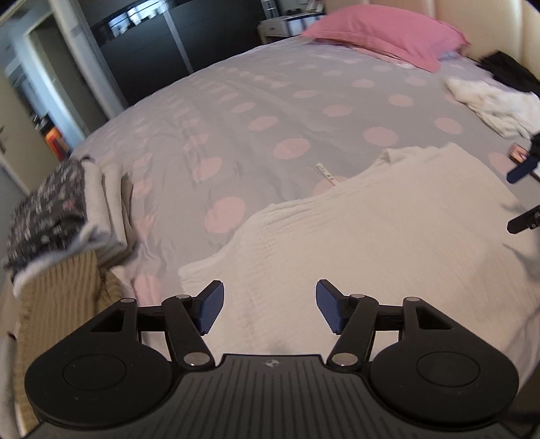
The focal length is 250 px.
Operator: Report the depth value at the spot at (83, 94).
Robot: The camera is 2.705 meters from the spot at (83, 94).
Operator: Is the spot at (416, 72) further away from the camera than the spot at (454, 104)? Answer yes or no.
Robot: Yes.
Operator: what is distance of the spot at (416, 260) to the camera
Robot: 0.263 meters.
Operator: How far away does the spot at (446, 257) sit from the point where this was shot?
Robot: About 0.254 meters from the camera.
